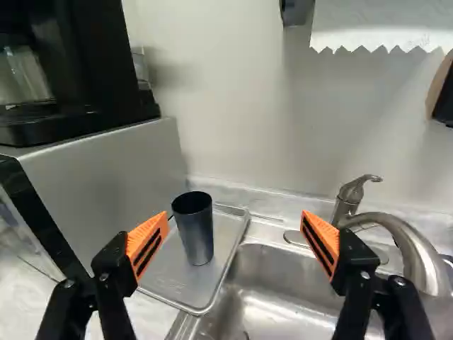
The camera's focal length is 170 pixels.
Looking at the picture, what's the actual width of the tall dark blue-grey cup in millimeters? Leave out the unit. 74
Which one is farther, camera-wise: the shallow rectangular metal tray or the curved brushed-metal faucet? shallow rectangular metal tray
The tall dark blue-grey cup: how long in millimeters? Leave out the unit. 179
